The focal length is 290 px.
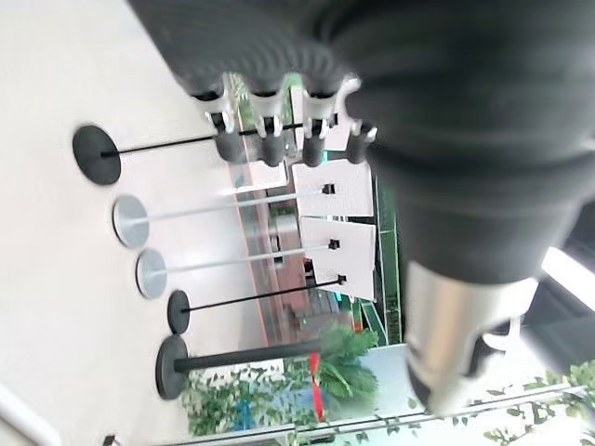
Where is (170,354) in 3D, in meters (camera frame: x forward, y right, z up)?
(1.344, -0.609, -0.532)

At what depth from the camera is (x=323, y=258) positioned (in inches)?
58.12

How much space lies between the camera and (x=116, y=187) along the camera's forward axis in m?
1.26

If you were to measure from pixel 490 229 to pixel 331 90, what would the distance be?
9.4 centimetres

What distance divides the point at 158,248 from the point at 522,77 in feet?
5.37

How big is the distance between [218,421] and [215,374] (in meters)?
0.21

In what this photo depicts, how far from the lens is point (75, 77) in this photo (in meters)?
1.17

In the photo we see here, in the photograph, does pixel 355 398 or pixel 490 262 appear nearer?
pixel 490 262

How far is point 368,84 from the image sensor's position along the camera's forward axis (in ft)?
0.23

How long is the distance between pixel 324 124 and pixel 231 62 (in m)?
0.08

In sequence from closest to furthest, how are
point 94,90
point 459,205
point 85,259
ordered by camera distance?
1. point 459,205
2. point 85,259
3. point 94,90

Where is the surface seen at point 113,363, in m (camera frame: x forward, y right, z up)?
(1.034, -0.668, -0.442)

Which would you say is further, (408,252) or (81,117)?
(81,117)

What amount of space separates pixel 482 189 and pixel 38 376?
3.581 ft

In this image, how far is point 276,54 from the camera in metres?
0.08

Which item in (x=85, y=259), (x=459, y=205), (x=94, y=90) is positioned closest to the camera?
(x=459, y=205)

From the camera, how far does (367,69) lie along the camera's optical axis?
0.219 feet

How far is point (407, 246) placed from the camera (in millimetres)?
85

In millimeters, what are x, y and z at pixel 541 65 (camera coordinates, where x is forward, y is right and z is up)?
(50, 41, 30)

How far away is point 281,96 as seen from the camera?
0.15 m

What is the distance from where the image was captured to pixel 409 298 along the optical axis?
9.7 cm

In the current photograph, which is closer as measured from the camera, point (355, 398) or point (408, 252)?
point (408, 252)

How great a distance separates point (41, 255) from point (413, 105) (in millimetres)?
1124
